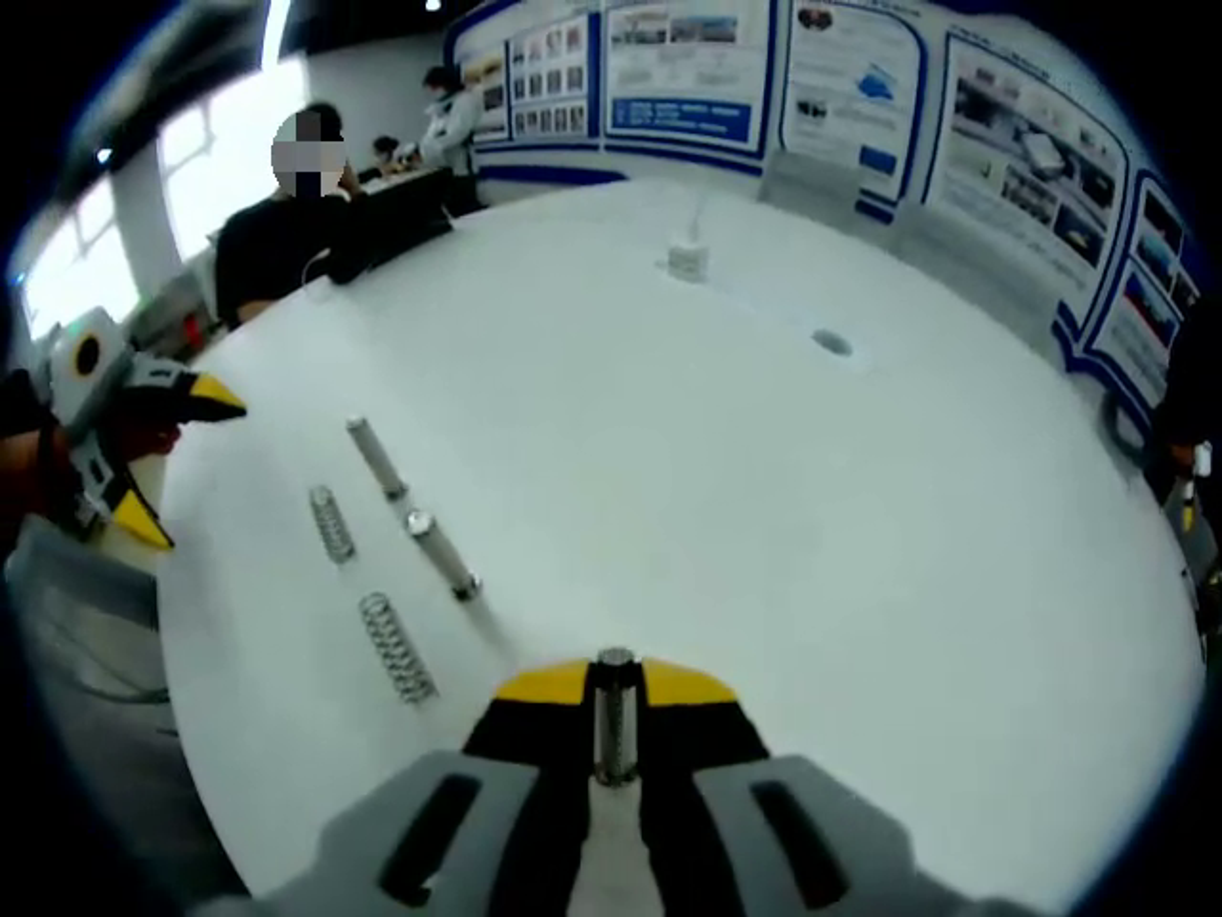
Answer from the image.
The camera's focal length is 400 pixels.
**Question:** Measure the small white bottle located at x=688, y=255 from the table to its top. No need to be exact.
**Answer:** The small white bottle located at x=688, y=255 rises 4 cm from the table.

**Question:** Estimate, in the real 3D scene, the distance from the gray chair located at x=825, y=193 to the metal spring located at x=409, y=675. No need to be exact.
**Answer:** Measured point to point, the gray chair located at x=825, y=193 and the metal spring located at x=409, y=675 are 194 cm apart.

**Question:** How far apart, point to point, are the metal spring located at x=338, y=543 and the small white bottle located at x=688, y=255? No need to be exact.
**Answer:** The 3D distance between the metal spring located at x=338, y=543 and the small white bottle located at x=688, y=255 comes to 39 cm.

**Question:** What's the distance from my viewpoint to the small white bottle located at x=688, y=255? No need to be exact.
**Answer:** By my estimate, the small white bottle located at x=688, y=255 is 36 cm from the camera.

